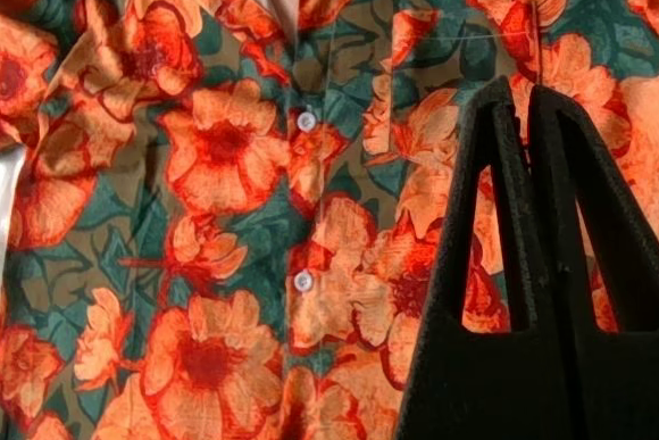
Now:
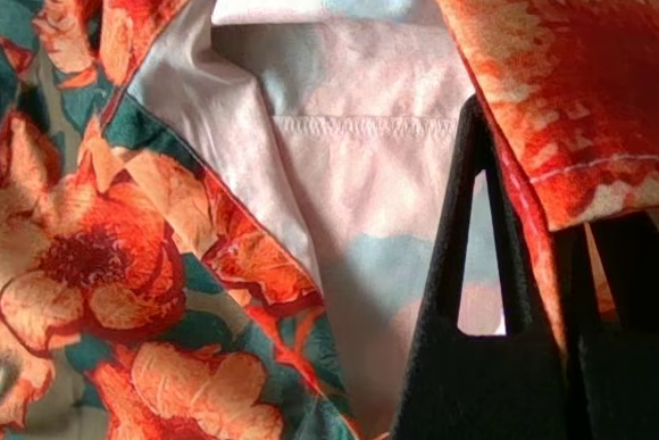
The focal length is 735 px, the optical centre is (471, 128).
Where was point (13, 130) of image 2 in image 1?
out of view
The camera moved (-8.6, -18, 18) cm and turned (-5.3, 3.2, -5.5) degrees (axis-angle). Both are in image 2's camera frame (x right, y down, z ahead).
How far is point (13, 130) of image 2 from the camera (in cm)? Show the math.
Match in image 1: out of view, so can't triangulate
Depth ~ 35.3 cm
